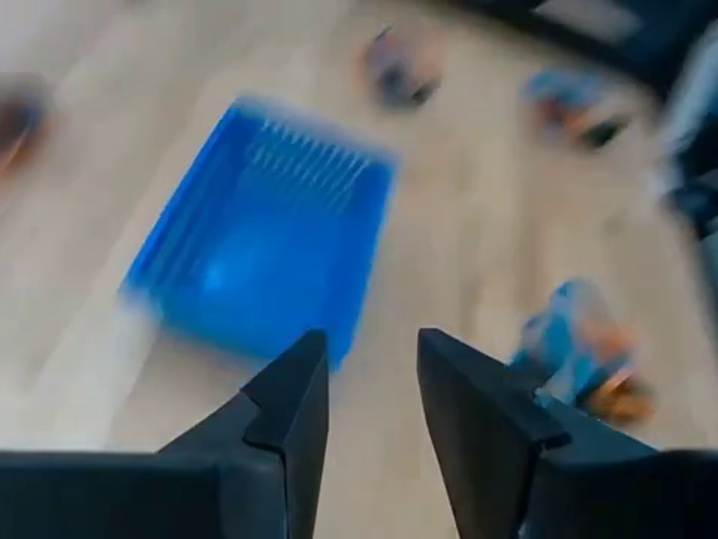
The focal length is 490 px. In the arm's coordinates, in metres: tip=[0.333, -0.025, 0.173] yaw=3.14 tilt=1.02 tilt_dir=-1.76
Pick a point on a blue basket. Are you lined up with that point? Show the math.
Blue basket: at (250, 271)
Spot straight below the gripper: (250, 510)
Error right in the image ~ -0.015 m
Error up in the image ~ 0.137 m
Image right, in the arm's axes = (cos(yaw), sin(yaw)) = (cos(3.14), sin(3.14)) = (-1.000, 0.002)
Image up, in the arm's axes = (-sin(yaw), cos(yaw)) = (-0.002, -1.000)
Move = error right * image right + error up * image up = -0.015 * (-1.000, 0.002) + 0.137 * (-0.002, -1.000) = (0.015, -0.137) m
Goal = tip + move = (0.333, -0.025) + (0.015, -0.137) = (0.348, -0.162) m
Distance to move = sqrt(0.015**2 + (-0.137)**2) = 0.138 m
Lined up (within 0.02 m)? 0.138 >= 0.02, so no
